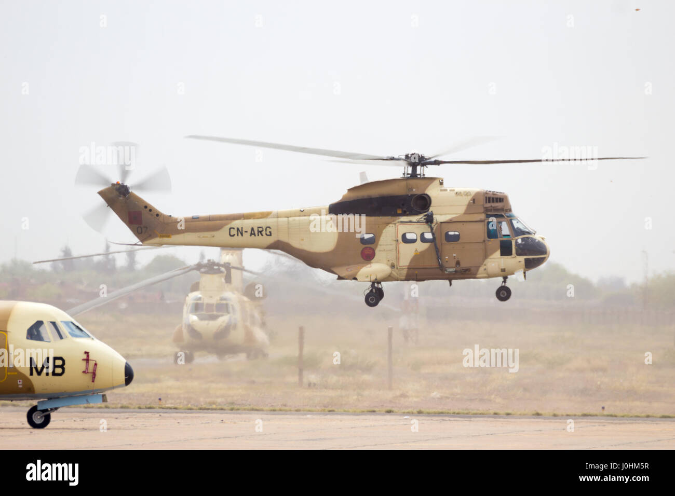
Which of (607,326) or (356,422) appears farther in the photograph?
(607,326)

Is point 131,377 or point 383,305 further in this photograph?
point 383,305

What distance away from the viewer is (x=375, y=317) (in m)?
42.4

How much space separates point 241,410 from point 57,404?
51.4ft

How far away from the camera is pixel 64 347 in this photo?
2117cm

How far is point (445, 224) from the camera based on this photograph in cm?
2455

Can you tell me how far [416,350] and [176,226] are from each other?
63.6 ft

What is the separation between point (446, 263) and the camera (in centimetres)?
2448

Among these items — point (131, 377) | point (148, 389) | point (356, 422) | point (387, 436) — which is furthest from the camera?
point (148, 389)

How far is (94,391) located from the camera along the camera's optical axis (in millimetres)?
21453

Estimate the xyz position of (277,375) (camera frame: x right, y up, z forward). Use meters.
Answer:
(-2.88, -6.08, 41.03)

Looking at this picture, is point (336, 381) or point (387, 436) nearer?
point (387, 436)

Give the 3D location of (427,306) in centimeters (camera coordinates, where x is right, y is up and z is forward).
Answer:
(454, -299, 4359)

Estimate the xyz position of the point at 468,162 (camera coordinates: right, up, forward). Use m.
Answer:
(3.68, 2.41, 24.14)

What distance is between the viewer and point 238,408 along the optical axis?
37406 mm

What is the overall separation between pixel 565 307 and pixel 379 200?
72.6 ft

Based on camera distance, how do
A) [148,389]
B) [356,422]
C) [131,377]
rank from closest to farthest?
[131,377] < [356,422] < [148,389]

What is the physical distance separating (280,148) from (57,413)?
635 inches

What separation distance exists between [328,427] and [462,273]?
783 cm

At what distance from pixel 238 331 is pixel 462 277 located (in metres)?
19.6

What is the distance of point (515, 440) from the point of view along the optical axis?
25562 mm

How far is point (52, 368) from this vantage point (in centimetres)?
2094
